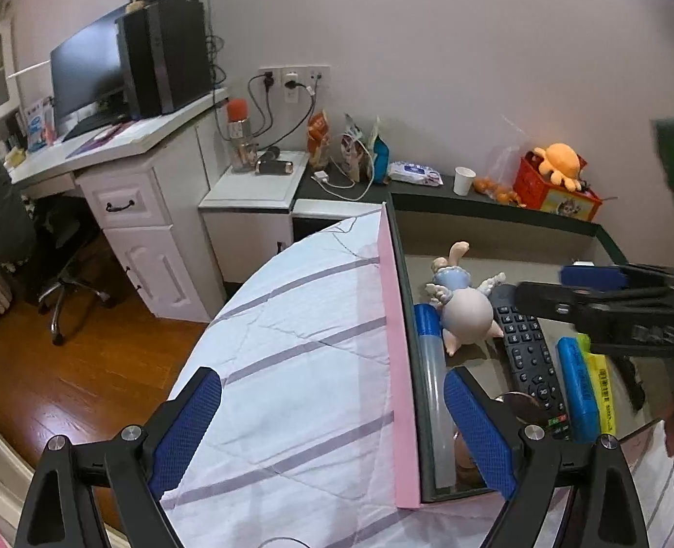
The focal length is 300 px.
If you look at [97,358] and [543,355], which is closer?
[543,355]

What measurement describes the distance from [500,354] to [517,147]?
968mm

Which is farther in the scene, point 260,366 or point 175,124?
point 175,124

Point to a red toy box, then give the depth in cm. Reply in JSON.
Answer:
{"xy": [556, 191], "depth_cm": 82.4}

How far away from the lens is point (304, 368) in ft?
0.646

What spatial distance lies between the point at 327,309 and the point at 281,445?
11.0 cm

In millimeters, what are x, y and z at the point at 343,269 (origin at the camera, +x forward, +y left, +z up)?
(265, -5, 4)

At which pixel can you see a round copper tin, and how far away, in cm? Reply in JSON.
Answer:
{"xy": [520, 405], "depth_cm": 12.6}

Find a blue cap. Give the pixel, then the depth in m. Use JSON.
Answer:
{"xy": [428, 321], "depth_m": 0.197}

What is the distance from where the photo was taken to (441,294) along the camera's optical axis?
201mm

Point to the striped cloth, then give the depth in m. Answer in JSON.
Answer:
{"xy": [298, 380], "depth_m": 0.190}

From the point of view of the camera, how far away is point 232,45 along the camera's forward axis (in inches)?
31.50

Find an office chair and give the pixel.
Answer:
[65,268]

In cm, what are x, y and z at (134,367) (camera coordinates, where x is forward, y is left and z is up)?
(89.9, 76.1, -34.3)

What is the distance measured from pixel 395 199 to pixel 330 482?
224 millimetres

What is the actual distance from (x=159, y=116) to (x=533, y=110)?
4.182ft

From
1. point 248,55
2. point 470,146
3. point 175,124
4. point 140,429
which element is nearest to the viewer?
point 140,429

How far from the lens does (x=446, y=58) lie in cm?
77.7

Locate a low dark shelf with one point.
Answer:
[481,201]

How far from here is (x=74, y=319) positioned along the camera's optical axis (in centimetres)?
101.4

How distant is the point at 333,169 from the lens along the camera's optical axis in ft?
3.481

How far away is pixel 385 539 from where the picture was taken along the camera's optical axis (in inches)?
4.63

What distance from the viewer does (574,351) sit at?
0.187 meters
